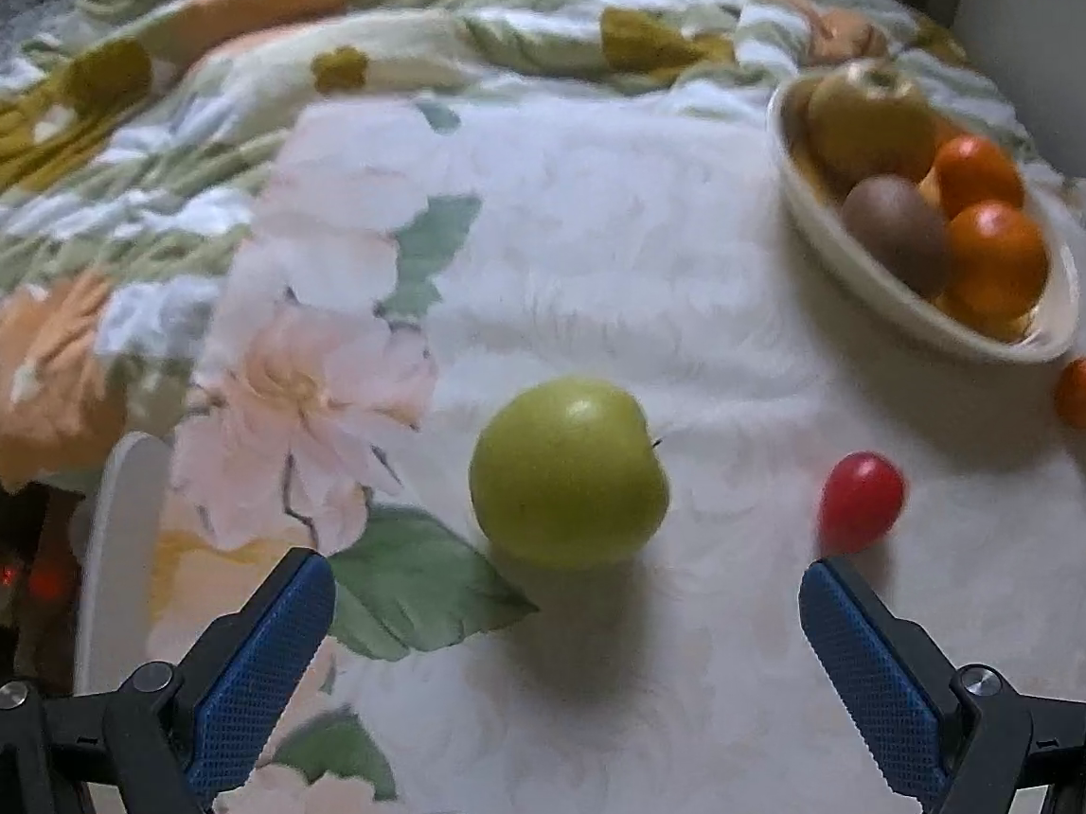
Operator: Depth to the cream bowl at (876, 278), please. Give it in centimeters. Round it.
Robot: about 20 centimeters
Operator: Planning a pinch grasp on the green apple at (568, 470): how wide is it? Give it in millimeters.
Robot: about 50 millimeters
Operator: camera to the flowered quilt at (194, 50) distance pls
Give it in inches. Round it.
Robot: about 21 inches
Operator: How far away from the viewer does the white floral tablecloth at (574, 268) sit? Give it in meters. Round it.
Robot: about 0.23 meters
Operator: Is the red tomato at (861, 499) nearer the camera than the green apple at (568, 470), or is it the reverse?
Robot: the green apple
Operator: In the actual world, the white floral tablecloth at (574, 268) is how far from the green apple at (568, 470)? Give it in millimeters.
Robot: about 112 millimeters
